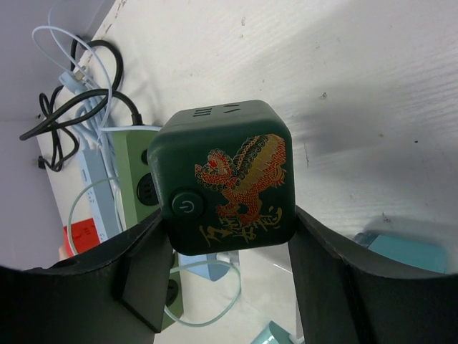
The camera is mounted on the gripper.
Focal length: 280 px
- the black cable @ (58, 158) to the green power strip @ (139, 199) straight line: 0.44 m
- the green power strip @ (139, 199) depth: 0.29 m
